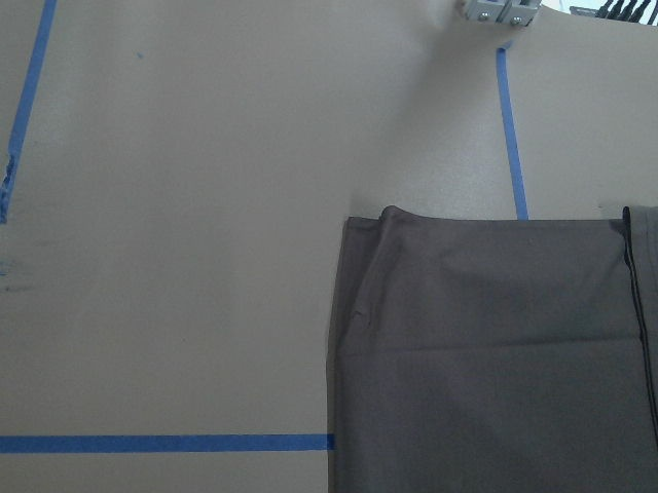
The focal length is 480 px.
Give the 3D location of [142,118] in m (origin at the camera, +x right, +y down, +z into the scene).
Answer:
(-0.147, -0.103, 0.377)

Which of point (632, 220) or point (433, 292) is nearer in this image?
point (433, 292)

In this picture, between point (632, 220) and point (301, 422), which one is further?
point (632, 220)

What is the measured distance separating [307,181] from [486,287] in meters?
0.162

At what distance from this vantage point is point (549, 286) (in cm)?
37.8

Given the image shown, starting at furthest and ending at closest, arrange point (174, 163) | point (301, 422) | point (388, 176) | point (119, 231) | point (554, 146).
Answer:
point (554, 146), point (388, 176), point (174, 163), point (119, 231), point (301, 422)

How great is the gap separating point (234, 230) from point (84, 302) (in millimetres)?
113

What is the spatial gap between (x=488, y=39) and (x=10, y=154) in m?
0.422

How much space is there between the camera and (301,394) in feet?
1.071

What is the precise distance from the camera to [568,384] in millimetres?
352

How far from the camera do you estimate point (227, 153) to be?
1.240 ft

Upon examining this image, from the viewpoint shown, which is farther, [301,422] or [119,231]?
[119,231]

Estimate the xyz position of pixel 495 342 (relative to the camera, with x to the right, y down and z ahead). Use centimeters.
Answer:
(12.3, 6.9, 35.5)

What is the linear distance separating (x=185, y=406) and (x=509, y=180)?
311 mm

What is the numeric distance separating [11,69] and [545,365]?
470mm

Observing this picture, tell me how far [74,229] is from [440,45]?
1.151 feet

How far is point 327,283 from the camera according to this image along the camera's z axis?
355 millimetres

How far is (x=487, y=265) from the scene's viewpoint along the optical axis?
37.6 centimetres

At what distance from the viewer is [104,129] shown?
14.54 inches

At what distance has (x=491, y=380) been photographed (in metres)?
0.345

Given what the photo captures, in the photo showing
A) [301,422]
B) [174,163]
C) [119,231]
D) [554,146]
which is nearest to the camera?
[301,422]

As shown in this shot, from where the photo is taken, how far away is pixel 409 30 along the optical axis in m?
0.446

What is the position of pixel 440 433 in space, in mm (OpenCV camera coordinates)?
(76, 127, 328)
